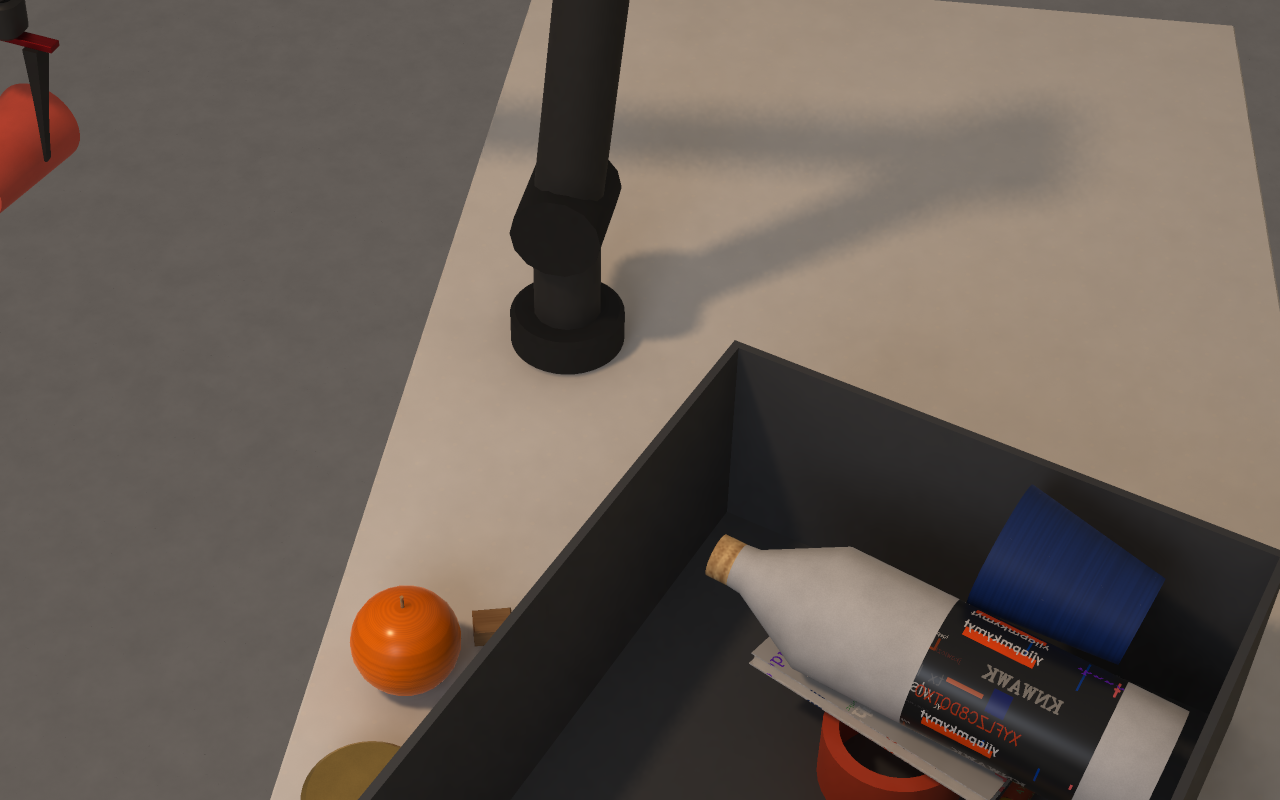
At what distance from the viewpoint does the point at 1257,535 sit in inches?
58.33

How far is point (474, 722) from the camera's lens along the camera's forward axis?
1185 mm

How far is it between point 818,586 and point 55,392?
1916 mm

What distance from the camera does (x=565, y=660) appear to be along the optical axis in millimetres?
1288

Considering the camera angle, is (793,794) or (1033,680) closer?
(1033,680)

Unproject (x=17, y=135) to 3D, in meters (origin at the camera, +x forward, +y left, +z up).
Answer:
(1.598, 0.511, 0.217)

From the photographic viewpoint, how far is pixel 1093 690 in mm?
1185

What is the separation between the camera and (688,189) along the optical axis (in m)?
1.79

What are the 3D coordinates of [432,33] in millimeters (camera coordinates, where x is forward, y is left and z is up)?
(3593, 383, 676)

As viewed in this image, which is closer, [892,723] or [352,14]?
[892,723]

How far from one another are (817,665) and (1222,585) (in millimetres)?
276

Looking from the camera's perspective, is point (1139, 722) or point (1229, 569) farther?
point (1229, 569)

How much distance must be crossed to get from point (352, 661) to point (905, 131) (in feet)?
2.61

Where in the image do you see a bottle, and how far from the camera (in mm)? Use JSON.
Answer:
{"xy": [955, 672], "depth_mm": 1196}

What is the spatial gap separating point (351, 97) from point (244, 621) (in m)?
1.21

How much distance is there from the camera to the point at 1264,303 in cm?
168.2

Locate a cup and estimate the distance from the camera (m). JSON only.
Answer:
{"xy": [1065, 580], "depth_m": 1.209}

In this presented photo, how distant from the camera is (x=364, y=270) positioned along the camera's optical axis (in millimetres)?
3090

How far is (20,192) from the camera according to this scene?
63.13 inches
